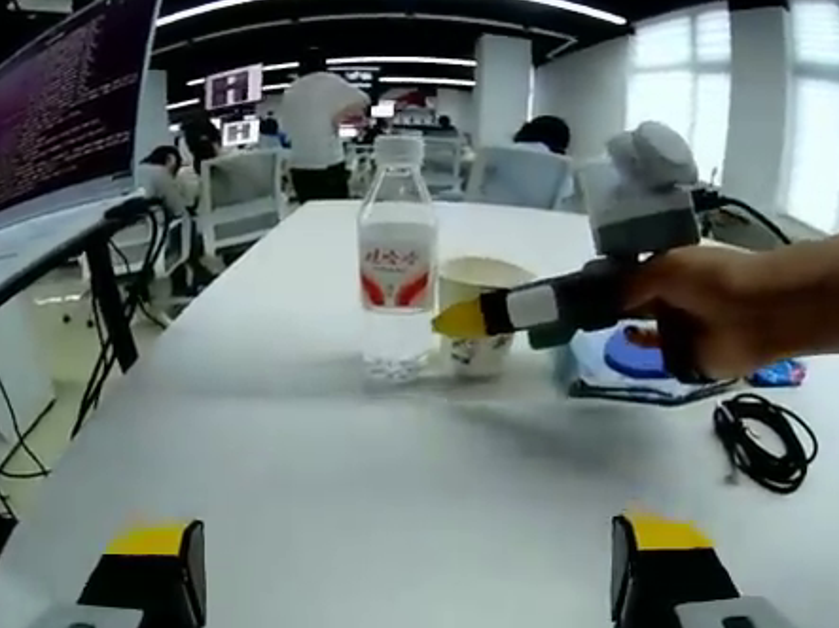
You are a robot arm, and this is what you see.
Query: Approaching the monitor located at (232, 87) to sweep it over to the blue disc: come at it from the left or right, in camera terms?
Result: left
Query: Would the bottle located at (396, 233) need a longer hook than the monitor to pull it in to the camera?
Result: no
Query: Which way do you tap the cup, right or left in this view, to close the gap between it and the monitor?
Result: left
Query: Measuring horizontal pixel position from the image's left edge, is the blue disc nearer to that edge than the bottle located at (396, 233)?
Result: no
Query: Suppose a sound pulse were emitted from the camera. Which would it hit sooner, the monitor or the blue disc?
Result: the blue disc
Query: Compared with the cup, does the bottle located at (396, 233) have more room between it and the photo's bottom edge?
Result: yes
